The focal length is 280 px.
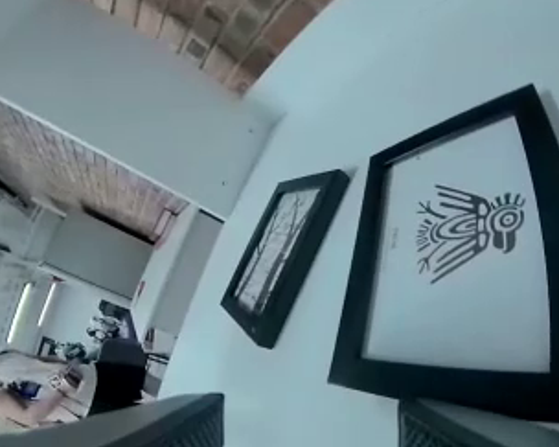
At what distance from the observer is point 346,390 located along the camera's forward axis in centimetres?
12.4

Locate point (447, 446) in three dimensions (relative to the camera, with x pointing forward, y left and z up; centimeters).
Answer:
(4.8, -4.2, -5.5)

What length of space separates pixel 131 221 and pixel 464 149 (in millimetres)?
2206

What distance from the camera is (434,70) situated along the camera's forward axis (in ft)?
0.65

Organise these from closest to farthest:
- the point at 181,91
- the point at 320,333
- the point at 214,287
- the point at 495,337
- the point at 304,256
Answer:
the point at 495,337 < the point at 320,333 < the point at 304,256 < the point at 214,287 < the point at 181,91

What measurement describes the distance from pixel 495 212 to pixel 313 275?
0.13 m

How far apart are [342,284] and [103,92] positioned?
0.48 meters

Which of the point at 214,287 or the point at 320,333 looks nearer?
the point at 320,333

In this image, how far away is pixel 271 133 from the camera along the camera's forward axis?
20.96 inches

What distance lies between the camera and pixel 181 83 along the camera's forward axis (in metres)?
0.48

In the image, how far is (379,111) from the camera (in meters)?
0.23

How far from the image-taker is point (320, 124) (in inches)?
13.34

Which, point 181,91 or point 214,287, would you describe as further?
point 181,91

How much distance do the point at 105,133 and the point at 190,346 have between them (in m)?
0.34

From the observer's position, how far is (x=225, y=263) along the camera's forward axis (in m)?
0.38

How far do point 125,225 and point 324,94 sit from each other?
218.9cm

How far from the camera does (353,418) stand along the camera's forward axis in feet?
0.37

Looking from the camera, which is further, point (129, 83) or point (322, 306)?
point (129, 83)

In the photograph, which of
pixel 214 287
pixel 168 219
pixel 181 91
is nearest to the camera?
pixel 214 287

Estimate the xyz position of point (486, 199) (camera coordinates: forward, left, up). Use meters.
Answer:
(0.109, -0.095, 0.014)

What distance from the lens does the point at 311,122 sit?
37.0 cm

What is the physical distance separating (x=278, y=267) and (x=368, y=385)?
13.3cm

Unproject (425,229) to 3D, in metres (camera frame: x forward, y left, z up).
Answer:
(0.133, -0.076, -0.001)
